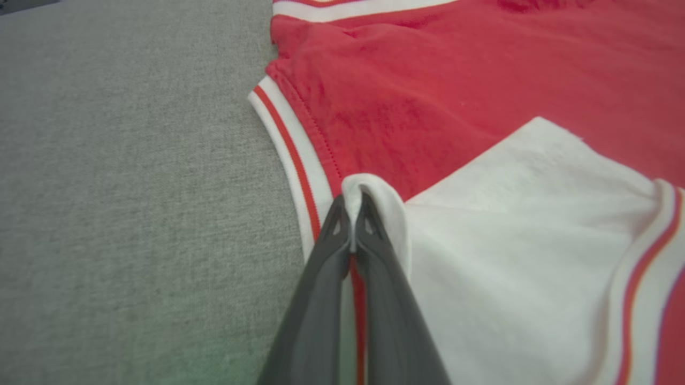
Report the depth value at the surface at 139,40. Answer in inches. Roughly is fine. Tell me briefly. 6 in or so.
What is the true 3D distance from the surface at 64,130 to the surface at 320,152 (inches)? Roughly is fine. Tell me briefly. Looks like 5 in.
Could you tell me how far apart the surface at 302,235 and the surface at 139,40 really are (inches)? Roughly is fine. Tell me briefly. Estimated: 6 in.
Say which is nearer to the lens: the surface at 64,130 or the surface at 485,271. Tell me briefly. Pretty sure it's the surface at 485,271.
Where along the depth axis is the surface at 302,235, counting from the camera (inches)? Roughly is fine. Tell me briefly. Close to 4 in.
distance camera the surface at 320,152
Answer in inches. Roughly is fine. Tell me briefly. The camera is 4 in from the surface at 320,152.
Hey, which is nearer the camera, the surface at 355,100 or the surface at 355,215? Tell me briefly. The surface at 355,215 sits closer.
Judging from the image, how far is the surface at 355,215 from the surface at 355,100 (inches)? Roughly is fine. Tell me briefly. Around 2 in.
